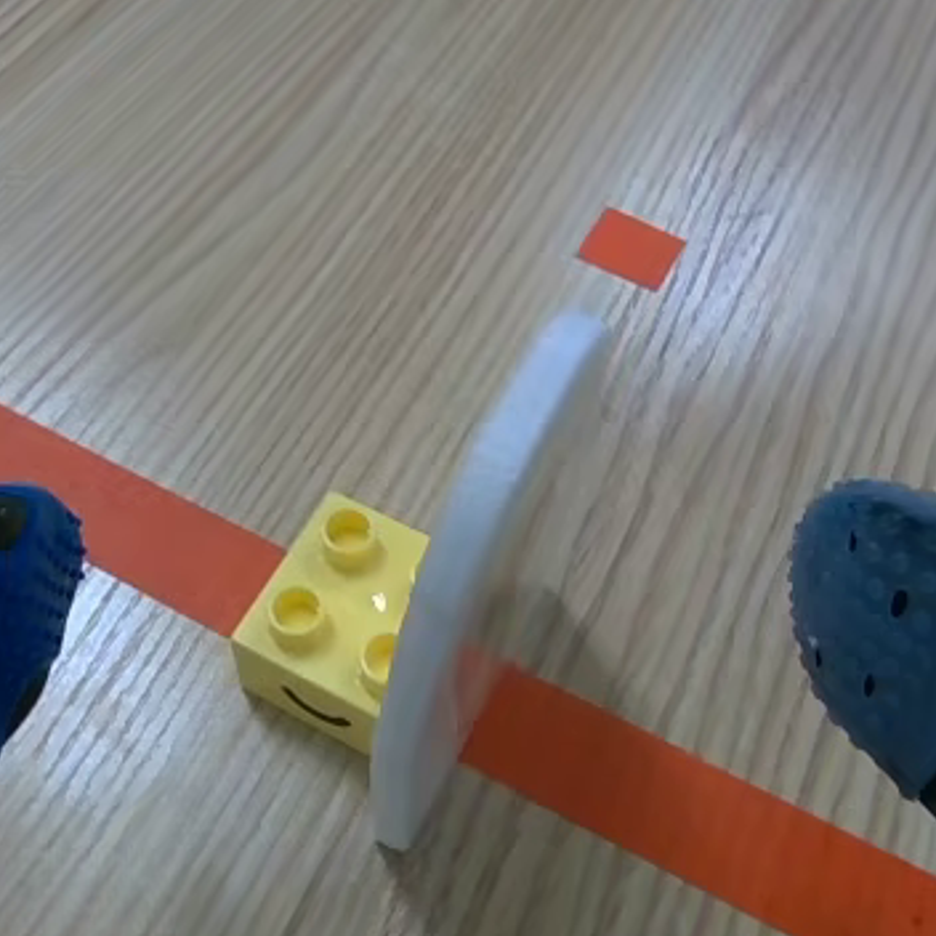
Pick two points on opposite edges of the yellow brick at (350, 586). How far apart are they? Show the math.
Real size ~ 3.5 cm
Edges: (288, 716), (384, 517)
Size in the image = sqrt((384 - 288)**2 + (716 - 517)**2) = 221 px
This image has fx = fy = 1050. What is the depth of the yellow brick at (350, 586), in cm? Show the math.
Distance from the camera = focal length * real size / size in the image = 1050 * 3.5 / 221 = 16.6 cm
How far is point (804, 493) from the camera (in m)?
0.199
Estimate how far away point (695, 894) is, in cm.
15.9
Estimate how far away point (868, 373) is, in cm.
21.5
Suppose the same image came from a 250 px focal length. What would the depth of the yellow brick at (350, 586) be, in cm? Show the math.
Distance from the camera = focal length * real size / size in the image = 250 * 3.5 / 221 = 4.0 cm
